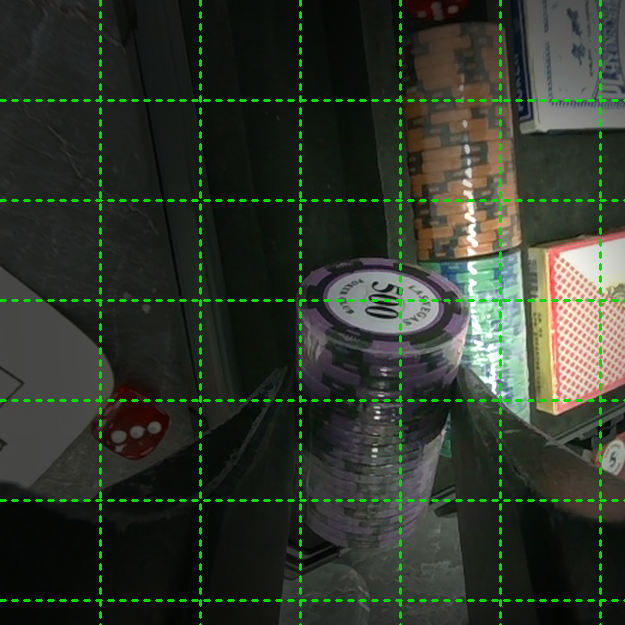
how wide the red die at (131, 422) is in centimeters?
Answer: 2.0 cm.
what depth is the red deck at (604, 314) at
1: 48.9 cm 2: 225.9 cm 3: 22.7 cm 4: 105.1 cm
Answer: 3
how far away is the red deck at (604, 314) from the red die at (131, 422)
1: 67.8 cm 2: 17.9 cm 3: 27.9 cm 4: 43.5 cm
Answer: 2
